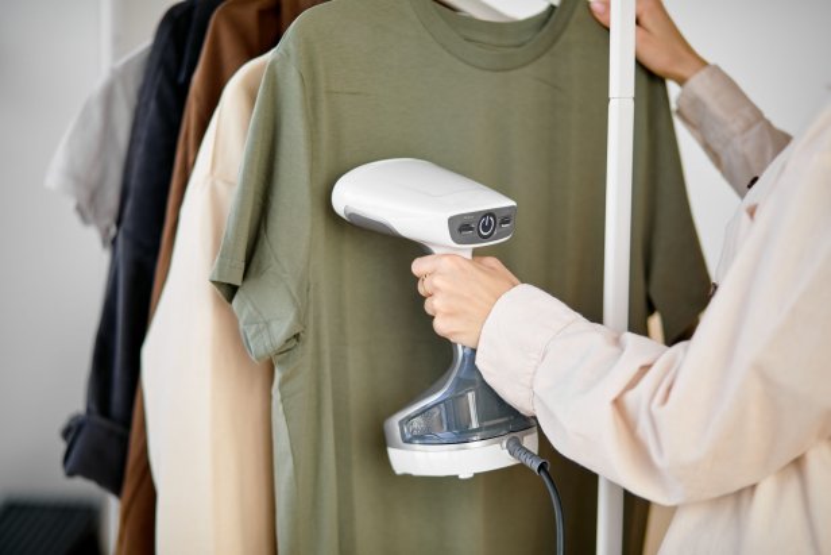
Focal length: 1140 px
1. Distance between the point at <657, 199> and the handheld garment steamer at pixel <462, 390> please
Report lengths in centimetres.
34.0
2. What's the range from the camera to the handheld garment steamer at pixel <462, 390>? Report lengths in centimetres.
96.8
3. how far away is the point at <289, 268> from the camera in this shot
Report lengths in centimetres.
94.4
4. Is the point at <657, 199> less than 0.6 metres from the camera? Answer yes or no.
No.
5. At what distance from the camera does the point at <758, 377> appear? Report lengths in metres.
0.797
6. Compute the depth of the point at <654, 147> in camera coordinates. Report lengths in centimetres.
116.7
